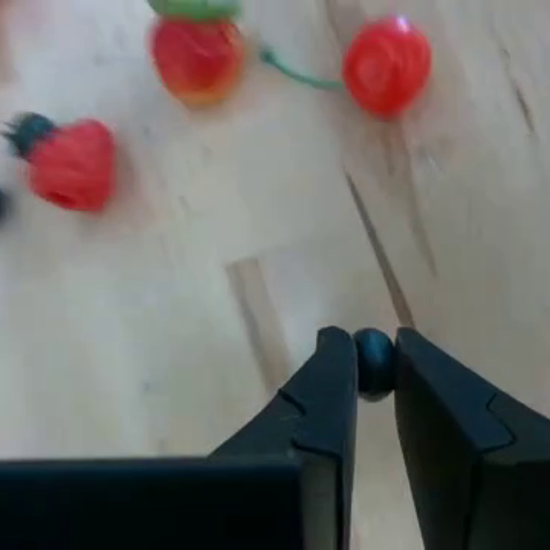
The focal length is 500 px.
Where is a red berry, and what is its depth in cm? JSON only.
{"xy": [388, 55], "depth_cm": 13.0}
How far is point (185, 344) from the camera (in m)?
0.147
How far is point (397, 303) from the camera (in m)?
0.143
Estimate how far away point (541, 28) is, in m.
0.146
